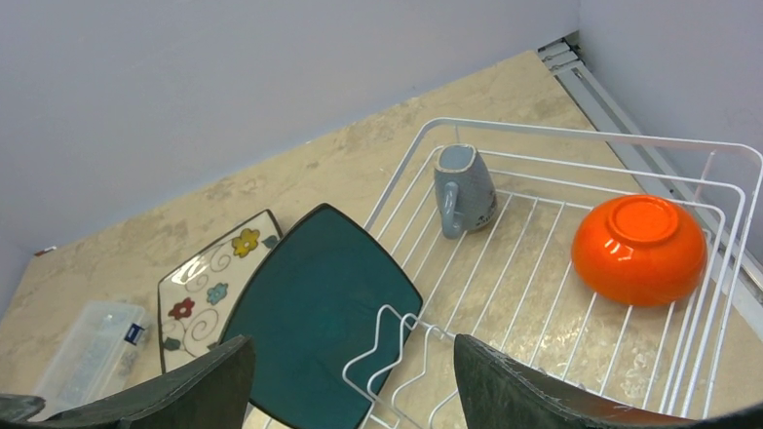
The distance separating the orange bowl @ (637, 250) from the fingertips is 322 millimetres.
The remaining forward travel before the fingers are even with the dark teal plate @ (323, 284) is 172 millimetres.
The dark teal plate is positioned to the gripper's left.
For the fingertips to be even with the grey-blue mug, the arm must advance 280 millimetres.
